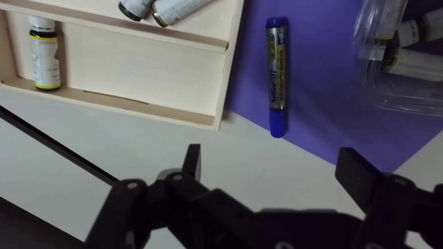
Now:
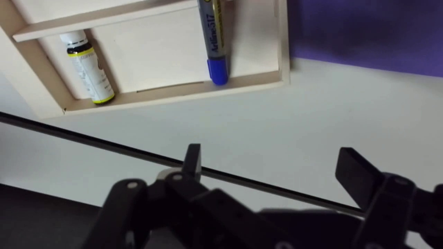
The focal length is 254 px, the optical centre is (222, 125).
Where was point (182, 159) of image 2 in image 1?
[105, 168]
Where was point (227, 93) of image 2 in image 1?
[165, 120]
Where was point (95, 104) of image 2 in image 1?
[36, 88]
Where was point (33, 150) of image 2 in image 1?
out of view
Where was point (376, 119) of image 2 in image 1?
[282, 184]
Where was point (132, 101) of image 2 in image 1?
[75, 97]
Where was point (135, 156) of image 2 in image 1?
[57, 151]
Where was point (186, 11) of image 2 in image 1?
[153, 42]
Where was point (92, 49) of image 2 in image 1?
[55, 39]
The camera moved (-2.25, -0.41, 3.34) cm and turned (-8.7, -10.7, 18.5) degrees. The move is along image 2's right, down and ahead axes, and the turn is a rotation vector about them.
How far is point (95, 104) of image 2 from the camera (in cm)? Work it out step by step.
Same point in image 1: (36, 88)
Lens distortion: small
Without the rotation = (36, 88) rotated by (8.7, 10.7, -18.5) degrees = (90, 103)
Shift in x = 90 - 95 = -5 px, too small to triangulate
Estimated depth: about 28.6 cm
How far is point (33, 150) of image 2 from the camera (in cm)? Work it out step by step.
Same point in image 1: out of view, so can't triangulate
Estimated depth: about 36.9 cm
